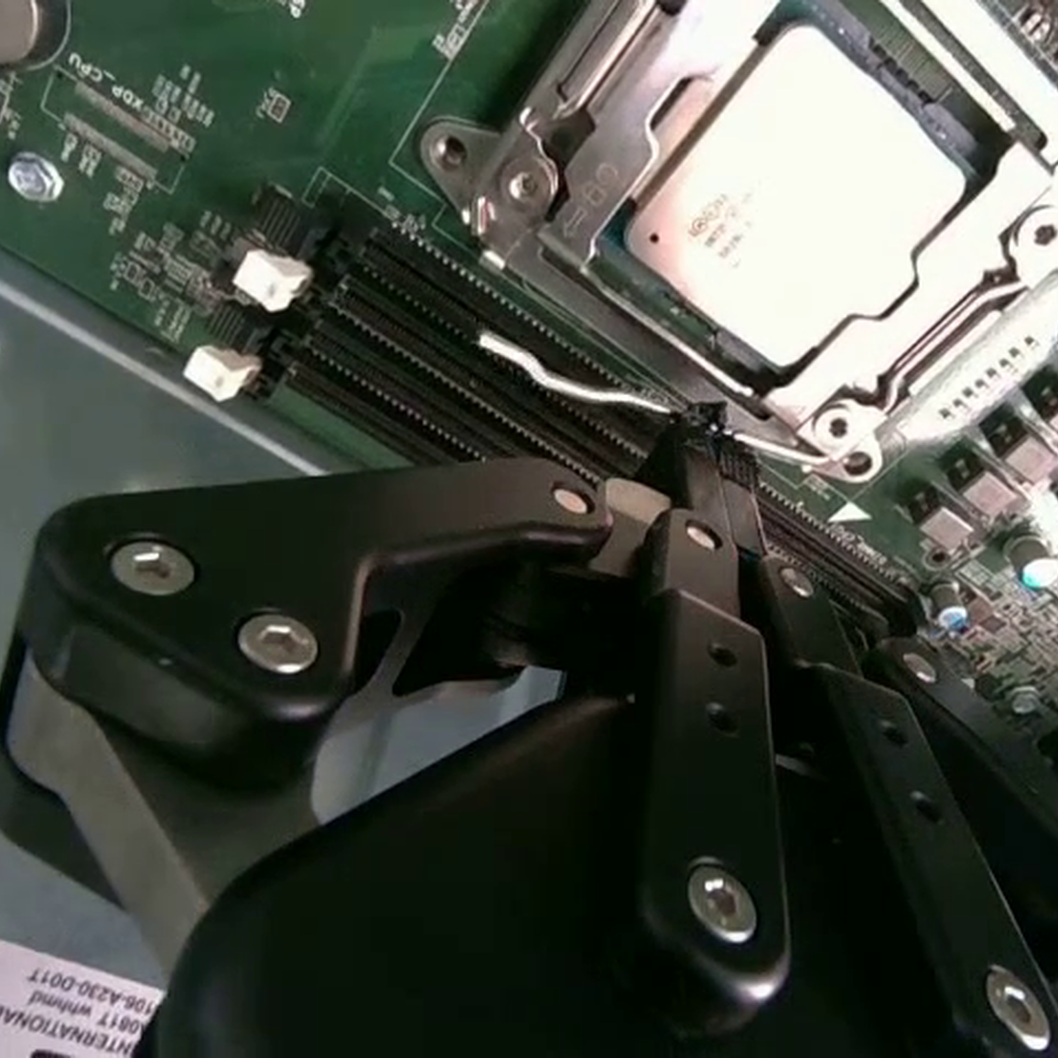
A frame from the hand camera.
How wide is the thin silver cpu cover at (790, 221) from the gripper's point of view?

4.2 centimetres

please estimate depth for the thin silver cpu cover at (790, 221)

13.8 centimetres

